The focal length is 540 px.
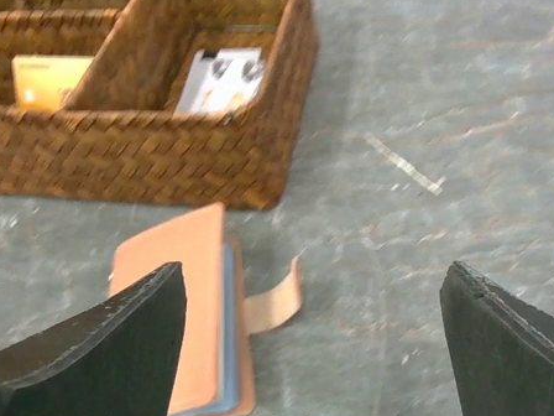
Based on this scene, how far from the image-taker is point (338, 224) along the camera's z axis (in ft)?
1.051

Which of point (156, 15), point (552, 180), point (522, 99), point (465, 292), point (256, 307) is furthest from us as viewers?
point (156, 15)

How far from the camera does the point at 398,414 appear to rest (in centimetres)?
24.8

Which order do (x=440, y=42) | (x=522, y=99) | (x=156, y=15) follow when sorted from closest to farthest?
1. (x=522, y=99)
2. (x=156, y=15)
3. (x=440, y=42)

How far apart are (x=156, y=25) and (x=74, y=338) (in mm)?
333

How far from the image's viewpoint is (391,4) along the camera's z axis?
0.454m

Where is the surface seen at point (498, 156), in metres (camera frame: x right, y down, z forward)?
(0.143, -0.033, 0.333)

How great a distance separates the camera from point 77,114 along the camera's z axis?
0.297 m

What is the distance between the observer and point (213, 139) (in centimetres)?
29.1

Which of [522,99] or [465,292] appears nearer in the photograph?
[465,292]

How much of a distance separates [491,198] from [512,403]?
242 millimetres

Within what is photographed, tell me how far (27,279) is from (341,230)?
0.191m

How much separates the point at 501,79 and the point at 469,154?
0.080 m

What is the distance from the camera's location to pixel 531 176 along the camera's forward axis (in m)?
0.319

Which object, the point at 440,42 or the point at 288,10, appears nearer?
the point at 288,10

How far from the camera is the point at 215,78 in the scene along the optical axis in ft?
1.361

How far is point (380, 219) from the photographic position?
1.043 feet

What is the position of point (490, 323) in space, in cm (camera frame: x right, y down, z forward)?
(4.3, 2.3, 10.4)

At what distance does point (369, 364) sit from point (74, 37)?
0.286 m

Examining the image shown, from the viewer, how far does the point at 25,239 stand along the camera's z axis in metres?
0.352

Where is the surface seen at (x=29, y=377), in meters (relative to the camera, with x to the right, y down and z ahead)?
(-0.034, 0.023, 0.075)

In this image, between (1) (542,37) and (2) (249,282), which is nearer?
(2) (249,282)

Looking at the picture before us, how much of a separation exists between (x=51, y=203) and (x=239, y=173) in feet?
0.462
